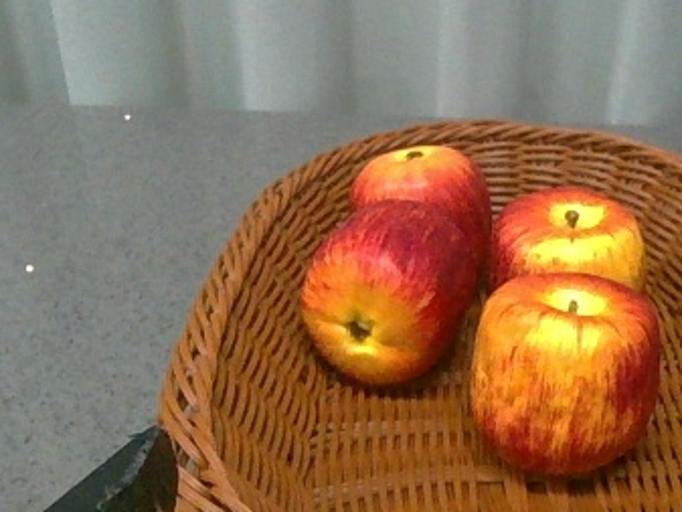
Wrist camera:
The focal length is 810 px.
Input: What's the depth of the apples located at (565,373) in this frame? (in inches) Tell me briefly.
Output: Close to 10 inches.
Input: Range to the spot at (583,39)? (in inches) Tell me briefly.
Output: I'd estimate 25 inches.
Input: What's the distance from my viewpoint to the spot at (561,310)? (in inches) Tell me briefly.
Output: Around 10 inches.
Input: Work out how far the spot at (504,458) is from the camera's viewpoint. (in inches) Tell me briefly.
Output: Roughly 11 inches from the viewpoint.
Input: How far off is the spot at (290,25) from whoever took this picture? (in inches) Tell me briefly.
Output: Maybe 26 inches.
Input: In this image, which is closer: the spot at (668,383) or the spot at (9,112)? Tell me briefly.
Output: Should be the spot at (668,383).
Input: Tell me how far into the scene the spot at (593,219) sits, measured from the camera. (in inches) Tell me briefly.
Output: Its depth is about 13 inches.
